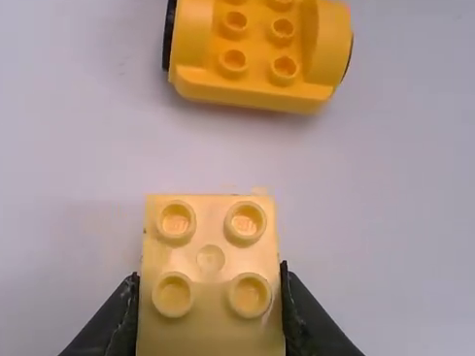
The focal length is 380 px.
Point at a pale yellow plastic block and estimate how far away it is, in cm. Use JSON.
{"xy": [210, 323], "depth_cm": 8.3}
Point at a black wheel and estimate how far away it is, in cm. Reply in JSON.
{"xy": [171, 10], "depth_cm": 12.0}
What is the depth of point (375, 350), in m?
0.11
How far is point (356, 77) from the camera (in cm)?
15.3
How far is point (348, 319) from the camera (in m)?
0.11
